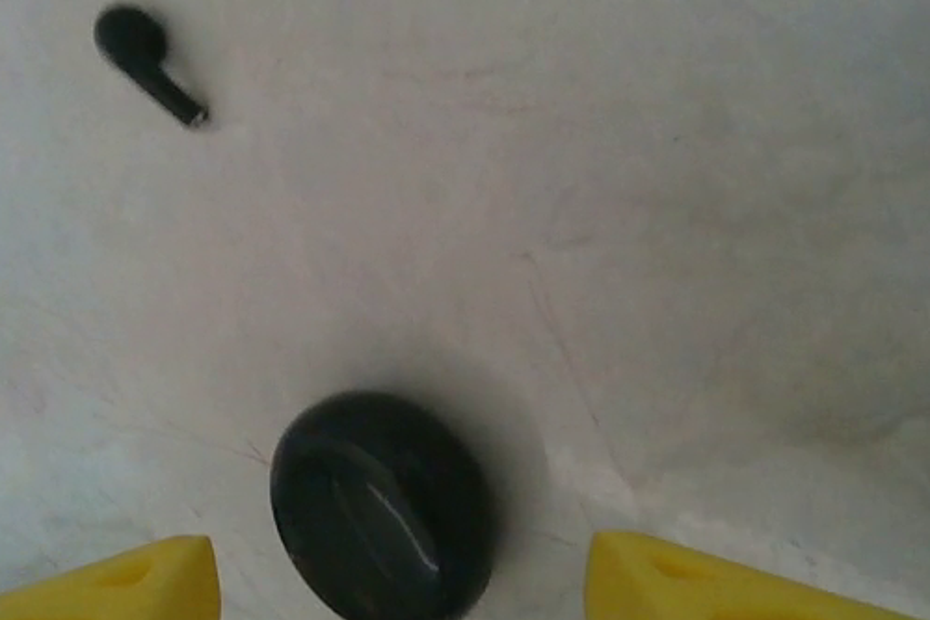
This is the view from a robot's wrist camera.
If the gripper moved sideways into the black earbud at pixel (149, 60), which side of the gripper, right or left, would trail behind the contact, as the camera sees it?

Right.

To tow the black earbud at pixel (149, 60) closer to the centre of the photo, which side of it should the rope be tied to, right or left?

Right.

